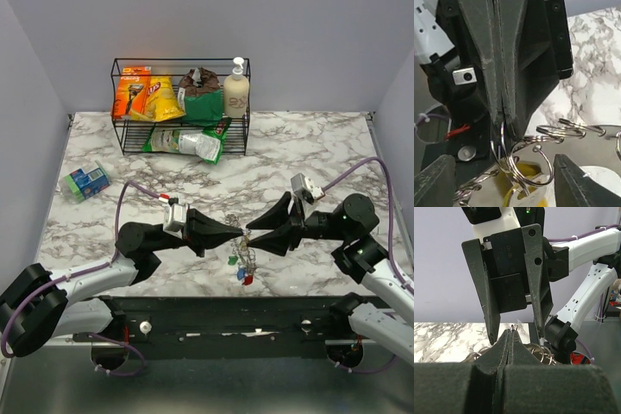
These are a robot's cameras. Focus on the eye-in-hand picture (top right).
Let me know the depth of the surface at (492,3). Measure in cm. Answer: approximately 17.6 centimeters
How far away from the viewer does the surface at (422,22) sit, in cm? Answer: approximately 47.1 centimeters
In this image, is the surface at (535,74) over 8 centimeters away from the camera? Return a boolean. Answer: true
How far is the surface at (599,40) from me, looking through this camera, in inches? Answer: approximately 26.5 inches
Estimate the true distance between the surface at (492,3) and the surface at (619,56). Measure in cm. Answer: approximately 49.2 centimeters
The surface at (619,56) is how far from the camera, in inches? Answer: approximately 24.6 inches
